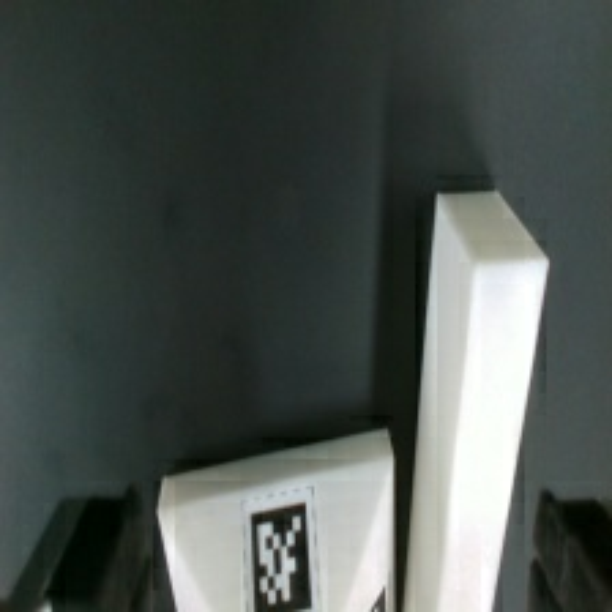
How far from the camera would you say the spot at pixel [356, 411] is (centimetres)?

16.4 cm

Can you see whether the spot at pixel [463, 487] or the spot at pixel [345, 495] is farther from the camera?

the spot at pixel [345, 495]

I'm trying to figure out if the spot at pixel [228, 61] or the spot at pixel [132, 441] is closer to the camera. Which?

the spot at pixel [228, 61]

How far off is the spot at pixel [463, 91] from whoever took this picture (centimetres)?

13.5 cm

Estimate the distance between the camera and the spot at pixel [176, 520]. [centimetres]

15.5 cm

